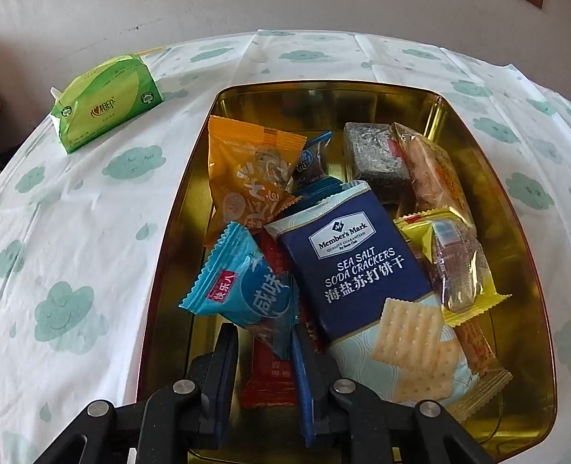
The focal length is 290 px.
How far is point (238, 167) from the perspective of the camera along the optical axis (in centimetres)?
14.3

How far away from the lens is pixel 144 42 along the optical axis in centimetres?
97.0

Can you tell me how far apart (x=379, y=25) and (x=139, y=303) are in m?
1.202

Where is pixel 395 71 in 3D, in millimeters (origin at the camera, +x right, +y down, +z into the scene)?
(146, -213, 314)

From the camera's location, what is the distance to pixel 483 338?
108mm

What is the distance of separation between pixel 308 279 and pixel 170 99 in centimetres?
28.7

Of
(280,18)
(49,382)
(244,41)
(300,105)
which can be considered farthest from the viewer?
(280,18)

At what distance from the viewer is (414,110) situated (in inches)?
8.00

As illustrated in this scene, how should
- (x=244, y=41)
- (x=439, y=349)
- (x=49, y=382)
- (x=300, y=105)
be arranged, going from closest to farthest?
1. (x=439, y=349)
2. (x=49, y=382)
3. (x=300, y=105)
4. (x=244, y=41)

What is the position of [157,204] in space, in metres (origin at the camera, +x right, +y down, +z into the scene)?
(-0.096, -0.022, 0.200)

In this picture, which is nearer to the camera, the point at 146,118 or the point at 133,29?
the point at 146,118

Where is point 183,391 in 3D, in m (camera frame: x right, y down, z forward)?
(-0.028, 0.045, 0.068)

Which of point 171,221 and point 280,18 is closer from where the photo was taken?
point 171,221

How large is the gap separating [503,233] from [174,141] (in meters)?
0.266

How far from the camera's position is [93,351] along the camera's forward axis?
13.8 centimetres

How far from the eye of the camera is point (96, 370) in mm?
130

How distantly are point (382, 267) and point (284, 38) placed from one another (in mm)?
442

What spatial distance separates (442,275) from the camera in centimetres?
10.6

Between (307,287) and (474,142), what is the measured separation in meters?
0.143

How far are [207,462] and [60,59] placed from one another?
5.861 feet

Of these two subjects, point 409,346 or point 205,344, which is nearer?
point 409,346

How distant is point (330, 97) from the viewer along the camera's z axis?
0.204 meters

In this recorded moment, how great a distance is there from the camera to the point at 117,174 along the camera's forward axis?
0.229 m
